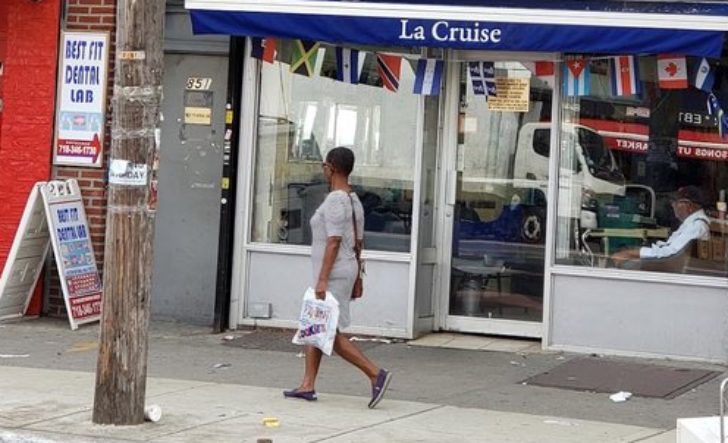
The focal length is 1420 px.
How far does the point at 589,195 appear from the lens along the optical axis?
12001 mm

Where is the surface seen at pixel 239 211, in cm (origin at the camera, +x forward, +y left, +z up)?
(1288, 112, 9)

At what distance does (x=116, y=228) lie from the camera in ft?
28.7

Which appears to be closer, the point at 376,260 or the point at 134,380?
the point at 134,380

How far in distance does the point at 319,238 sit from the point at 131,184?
1363 mm

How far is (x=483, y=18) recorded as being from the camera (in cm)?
1128

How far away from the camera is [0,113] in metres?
14.4

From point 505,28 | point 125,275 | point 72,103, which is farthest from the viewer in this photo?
point 72,103

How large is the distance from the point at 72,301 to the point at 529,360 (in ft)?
13.9

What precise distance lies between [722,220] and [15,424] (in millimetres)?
5861

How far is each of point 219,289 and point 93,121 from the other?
6.62ft

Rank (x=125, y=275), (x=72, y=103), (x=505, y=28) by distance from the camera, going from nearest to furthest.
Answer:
(x=125, y=275) < (x=505, y=28) < (x=72, y=103)

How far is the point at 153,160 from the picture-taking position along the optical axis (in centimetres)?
888

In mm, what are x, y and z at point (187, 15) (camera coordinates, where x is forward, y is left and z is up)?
(13141, 1632, 1903)

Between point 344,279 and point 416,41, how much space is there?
2875 millimetres

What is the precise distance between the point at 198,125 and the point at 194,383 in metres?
3.41

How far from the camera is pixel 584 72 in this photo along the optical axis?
464 inches

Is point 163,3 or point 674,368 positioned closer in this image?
point 163,3

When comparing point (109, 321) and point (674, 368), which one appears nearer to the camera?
point (109, 321)

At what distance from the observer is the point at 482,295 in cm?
1258

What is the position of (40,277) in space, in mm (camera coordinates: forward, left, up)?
(13535, 3062, -534)

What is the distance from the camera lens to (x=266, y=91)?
12.9 m

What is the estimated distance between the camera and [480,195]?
12546 mm
